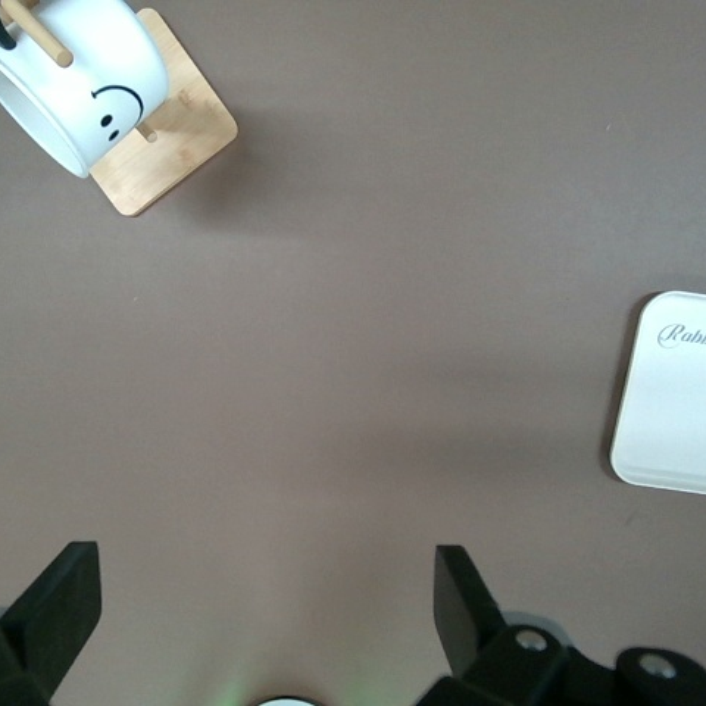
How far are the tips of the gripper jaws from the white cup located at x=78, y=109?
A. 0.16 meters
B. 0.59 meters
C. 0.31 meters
C. 0.31 meters
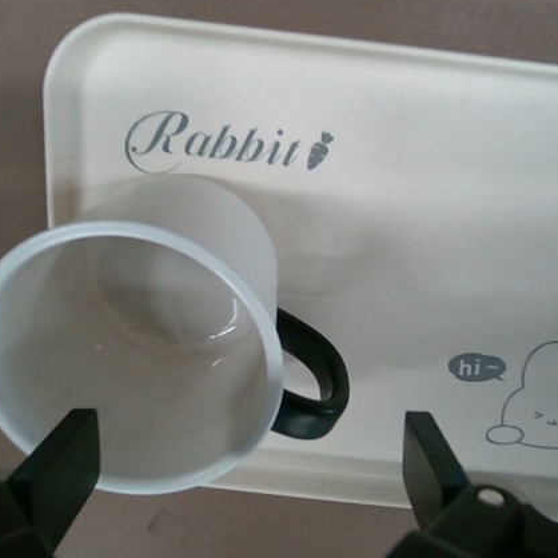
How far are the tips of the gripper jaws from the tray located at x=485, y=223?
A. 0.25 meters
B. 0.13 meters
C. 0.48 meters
B. 0.13 meters
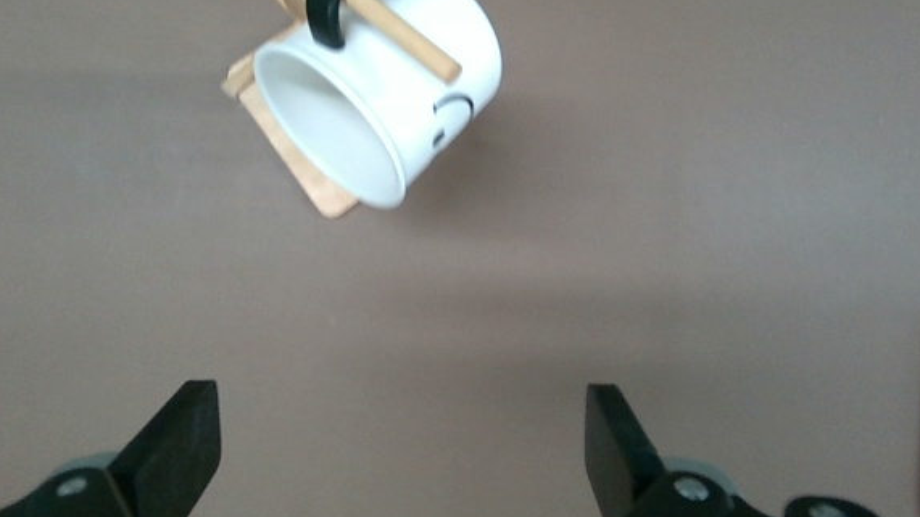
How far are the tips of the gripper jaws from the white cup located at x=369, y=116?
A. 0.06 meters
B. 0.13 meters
B. 0.13 meters
